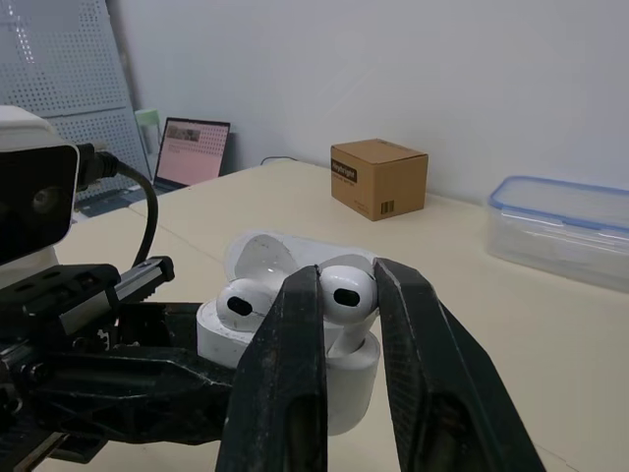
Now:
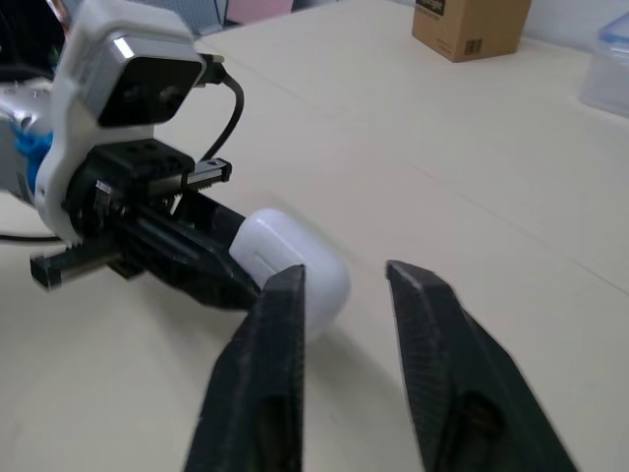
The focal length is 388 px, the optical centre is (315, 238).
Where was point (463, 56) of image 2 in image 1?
[380, 215]
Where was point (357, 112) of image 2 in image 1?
hidden
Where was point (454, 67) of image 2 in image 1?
[373, 225]
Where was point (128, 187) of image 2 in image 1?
moved
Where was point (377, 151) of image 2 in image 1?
hidden
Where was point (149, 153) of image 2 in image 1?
moved
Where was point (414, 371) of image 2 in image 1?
on the gripper
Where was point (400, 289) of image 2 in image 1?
on the gripper
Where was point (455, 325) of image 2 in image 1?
on the gripper
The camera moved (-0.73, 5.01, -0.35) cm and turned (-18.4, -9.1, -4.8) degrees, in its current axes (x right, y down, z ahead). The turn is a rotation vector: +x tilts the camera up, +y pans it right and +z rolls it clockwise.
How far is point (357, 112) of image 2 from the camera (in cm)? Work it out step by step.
In image 1: hidden, so can't triangulate
Depth ≈ 46.0 cm
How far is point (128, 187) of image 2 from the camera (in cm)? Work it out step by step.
In image 1: it moved, so can't triangulate
Depth ≈ 15.9 cm
